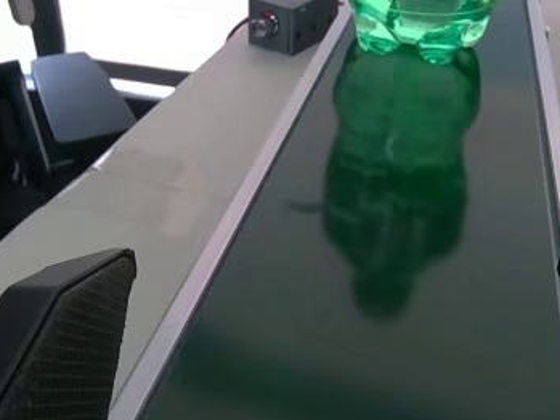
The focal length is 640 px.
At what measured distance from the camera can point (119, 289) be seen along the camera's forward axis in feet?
0.317

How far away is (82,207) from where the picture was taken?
0.985 feet

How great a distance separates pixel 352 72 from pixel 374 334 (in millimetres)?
151

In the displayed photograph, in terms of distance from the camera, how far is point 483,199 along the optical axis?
17.3 cm

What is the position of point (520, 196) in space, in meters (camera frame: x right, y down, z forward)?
(0.066, -0.004, 0.174)

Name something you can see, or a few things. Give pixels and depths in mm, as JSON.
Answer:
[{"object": "conveyor", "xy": [403, 350], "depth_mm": 125}]

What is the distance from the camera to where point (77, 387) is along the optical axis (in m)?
0.077

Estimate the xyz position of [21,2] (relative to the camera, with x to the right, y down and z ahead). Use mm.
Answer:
(-402, -324, 989)

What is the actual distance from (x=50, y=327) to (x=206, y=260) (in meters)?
0.087

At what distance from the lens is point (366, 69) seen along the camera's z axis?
25.7 cm

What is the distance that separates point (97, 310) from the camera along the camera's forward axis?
86 mm

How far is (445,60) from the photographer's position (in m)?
0.263

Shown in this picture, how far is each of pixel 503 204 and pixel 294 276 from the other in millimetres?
63

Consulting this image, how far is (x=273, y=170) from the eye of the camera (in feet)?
0.629

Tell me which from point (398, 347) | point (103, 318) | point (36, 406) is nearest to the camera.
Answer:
point (36, 406)

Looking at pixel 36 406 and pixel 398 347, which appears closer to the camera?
pixel 36 406

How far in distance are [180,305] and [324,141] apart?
3.27 inches

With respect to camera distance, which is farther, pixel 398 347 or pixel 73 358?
pixel 398 347
